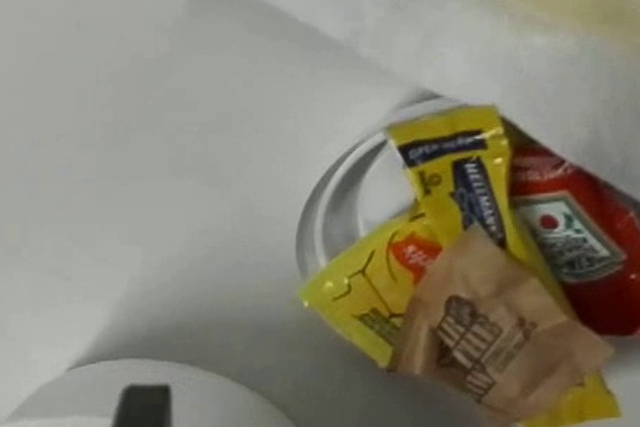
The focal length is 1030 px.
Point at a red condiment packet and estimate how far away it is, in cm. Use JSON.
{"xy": [575, 219], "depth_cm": 26.0}
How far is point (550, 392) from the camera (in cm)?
27.5
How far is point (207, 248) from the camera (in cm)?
30.9
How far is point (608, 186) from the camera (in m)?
0.262
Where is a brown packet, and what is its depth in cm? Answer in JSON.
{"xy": [488, 334], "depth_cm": 27.1}
